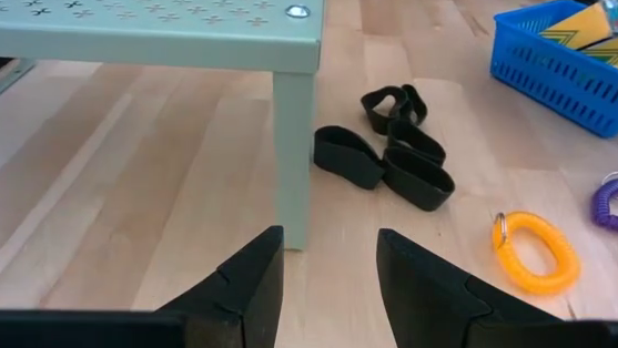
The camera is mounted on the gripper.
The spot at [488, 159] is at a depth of 12.7 in.
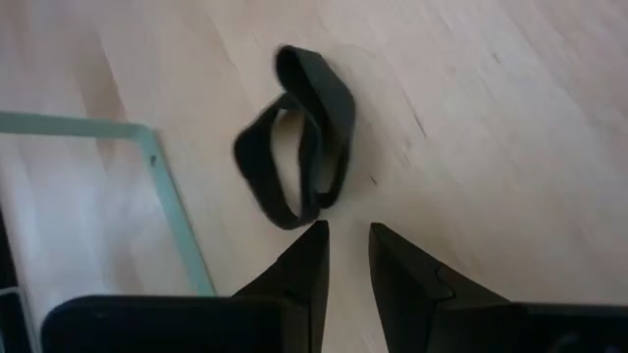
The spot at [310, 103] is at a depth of 4.2 in.
